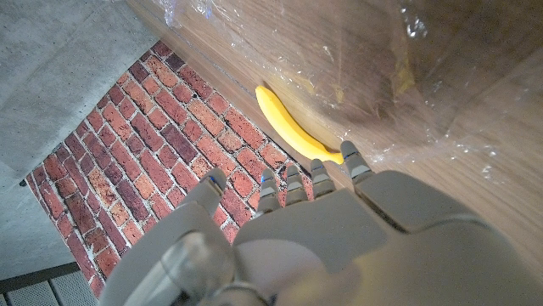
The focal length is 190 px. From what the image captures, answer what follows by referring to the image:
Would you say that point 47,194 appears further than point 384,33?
Yes

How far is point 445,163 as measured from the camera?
15.0 cm

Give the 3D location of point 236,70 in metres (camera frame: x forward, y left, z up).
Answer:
(0.368, 0.061, 0.156)

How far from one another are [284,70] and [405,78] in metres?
0.135

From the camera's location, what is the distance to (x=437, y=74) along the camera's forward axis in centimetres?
10.3

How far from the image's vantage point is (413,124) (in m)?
0.142

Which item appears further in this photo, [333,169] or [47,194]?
[47,194]

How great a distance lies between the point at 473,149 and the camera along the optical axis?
122 millimetres

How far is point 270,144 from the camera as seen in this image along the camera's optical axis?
67.3cm

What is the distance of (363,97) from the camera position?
6.30 inches

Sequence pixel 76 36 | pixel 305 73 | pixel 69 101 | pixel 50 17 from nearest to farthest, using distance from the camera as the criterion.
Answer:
pixel 305 73 < pixel 50 17 < pixel 76 36 < pixel 69 101

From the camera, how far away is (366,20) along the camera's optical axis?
0.110m

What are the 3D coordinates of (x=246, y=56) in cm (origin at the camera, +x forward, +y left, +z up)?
(28.1, 3.1, 13.9)

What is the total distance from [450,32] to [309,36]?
3.62 inches

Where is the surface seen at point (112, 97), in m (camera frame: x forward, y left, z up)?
(0.852, 0.700, 0.251)

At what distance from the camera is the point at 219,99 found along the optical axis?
2.450 ft

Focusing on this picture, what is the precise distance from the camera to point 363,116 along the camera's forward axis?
181 millimetres

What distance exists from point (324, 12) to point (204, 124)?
2.217ft

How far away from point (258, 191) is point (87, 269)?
2.265ft

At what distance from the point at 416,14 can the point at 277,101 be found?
0.229 metres

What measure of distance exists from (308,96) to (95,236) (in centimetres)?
94.4

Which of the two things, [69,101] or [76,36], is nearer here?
[76,36]

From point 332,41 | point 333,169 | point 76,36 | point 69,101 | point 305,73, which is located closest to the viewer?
point 332,41
